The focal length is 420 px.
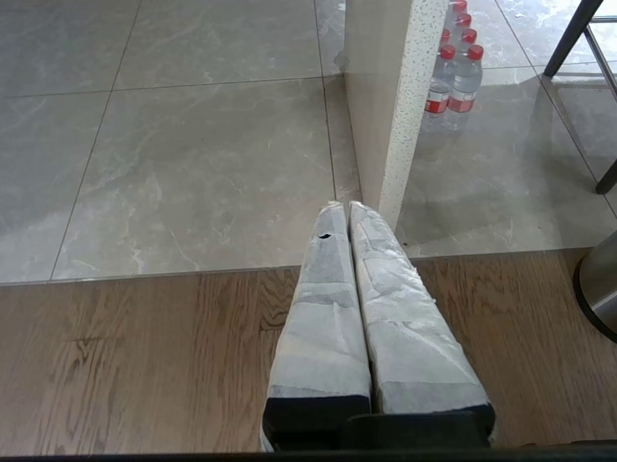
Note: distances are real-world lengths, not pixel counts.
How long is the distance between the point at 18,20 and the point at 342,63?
1.138 metres

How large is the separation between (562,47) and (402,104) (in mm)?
835

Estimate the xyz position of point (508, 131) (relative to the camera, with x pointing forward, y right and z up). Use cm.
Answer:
(107.5, 51.4, 25.5)

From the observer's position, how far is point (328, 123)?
43.64 inches

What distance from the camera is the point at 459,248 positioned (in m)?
0.886

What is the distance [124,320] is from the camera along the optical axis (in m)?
0.812

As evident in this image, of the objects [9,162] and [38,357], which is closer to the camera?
[38,357]

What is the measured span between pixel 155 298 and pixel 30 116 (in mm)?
726

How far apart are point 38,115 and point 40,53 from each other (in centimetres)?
31.7

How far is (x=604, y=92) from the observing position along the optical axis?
115.3 centimetres

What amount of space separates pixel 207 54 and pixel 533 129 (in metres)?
0.961

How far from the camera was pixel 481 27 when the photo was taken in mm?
1339

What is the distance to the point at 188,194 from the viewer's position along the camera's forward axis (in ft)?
3.235

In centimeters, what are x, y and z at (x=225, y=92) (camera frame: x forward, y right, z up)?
(119.6, -23.5, 39.5)

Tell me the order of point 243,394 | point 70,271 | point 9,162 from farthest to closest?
point 9,162 > point 70,271 > point 243,394

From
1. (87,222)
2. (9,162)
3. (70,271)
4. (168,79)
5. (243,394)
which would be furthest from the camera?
(168,79)

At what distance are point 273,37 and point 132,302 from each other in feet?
3.096

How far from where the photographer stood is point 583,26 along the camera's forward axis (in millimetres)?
1036

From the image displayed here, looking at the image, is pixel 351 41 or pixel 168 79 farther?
pixel 168 79

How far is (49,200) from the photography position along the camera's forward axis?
988 millimetres

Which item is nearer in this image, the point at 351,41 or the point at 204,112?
the point at 351,41

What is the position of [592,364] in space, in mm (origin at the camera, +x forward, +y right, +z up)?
(746, 513, -243)

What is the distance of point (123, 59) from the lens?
4.254ft
